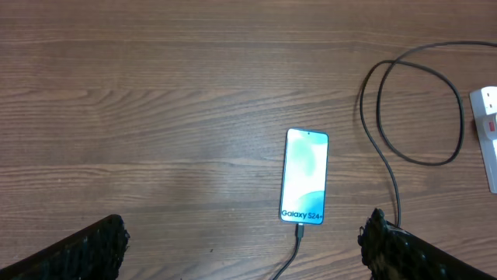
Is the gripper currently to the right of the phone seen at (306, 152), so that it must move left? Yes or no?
No.

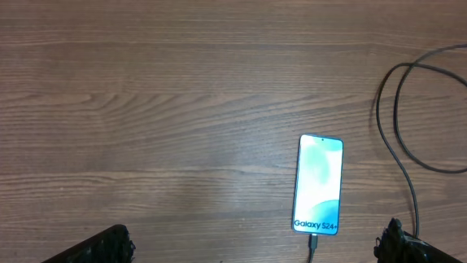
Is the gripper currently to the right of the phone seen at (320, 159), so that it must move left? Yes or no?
No.

